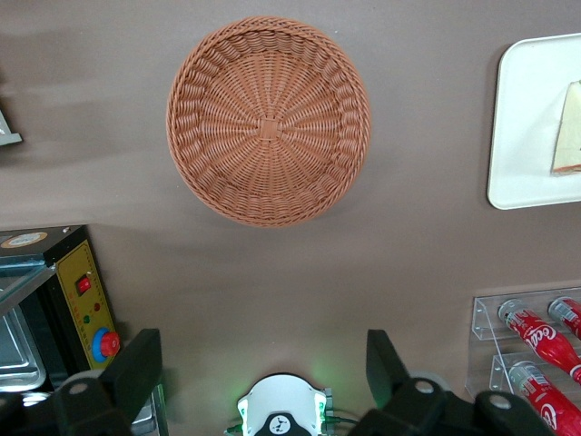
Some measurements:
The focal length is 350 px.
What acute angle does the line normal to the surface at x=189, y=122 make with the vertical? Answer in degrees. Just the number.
54
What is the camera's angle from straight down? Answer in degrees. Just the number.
20
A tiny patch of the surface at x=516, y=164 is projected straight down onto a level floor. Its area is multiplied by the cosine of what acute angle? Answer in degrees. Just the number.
0
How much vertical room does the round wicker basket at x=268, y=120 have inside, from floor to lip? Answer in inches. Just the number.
1.8
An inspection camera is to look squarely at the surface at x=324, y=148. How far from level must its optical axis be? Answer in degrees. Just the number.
85
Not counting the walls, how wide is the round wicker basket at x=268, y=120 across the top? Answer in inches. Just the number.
10.9
